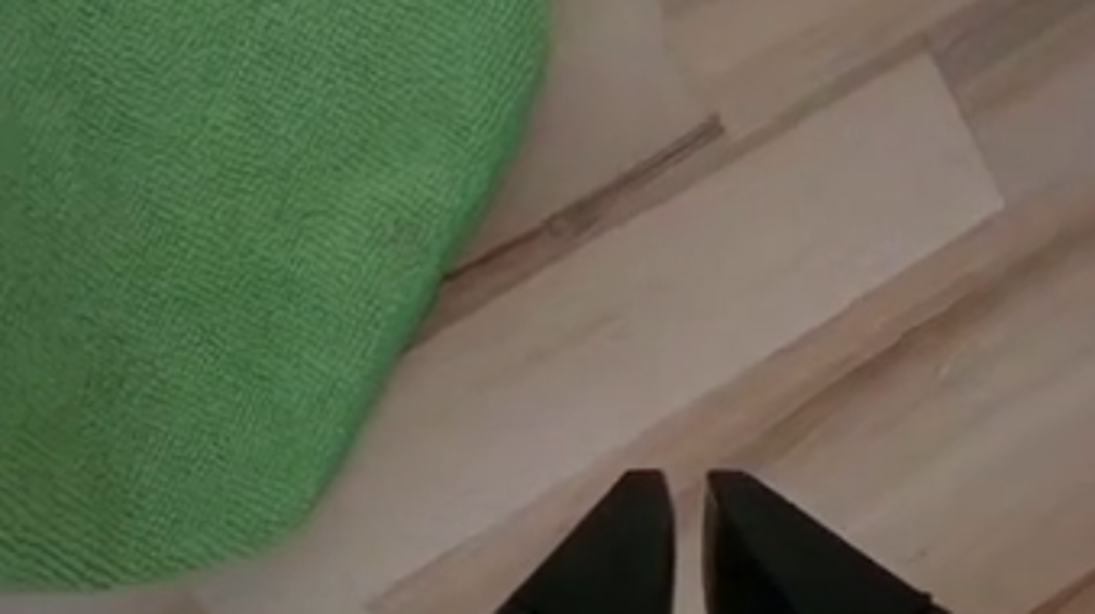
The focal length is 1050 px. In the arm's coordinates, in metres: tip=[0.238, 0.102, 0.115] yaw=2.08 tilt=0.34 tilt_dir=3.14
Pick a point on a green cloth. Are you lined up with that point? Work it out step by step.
Green cloth: pixel (43, 114)
Spot straight below the gripper: (547, 402)
Offset right in the picture: about -0.100 m
Offset up in the picture: about 0.061 m
Picture right, in the arm's axes = (cos(yaw), sin(yaw)) = (cos(2.08), sin(2.08)) = (-0.487, 0.873)
Picture up, in the arm's axes = (-sin(yaw), cos(yaw)) = (-0.873, -0.487)
Move = offset right * picture right + offset up * picture up = -0.100 * (-0.487, 0.873) + 0.061 * (-0.873, -0.487) = (-0.005, -0.117) m
Target = tip + move = (0.238, 0.102) + (-0.005, -0.117) = (0.233, -0.015) m
Length of the move = sqrt((-0.005)^2 + (-0.117)^2) = 0.117 m
Lined up (within 0.02 m)? 0.117 >= 0.02, so no
